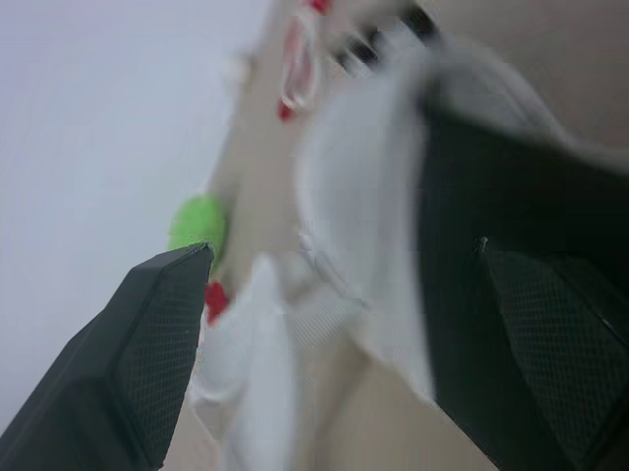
[request] What's the distance from my viewpoint to point <551, 387>? Tell me briefly.
[reply] The range from the camera to point <551, 387> is 7.6 centimetres.
[request] How far away does point <538, 392> sit from the point where this was shot? Tell me briefly.
[reply] Measured from the camera, point <538, 392> is 7.9 centimetres away.
[request] Point <548, 426> closer than 10 centimetres to the lens? Yes or no?
[reply] Yes.
[request] Report the depth value at point <148, 361>. Tell me briefly.
[reply] Relative to the camera, point <148, 361> sits at a depth of 6.5 centimetres.
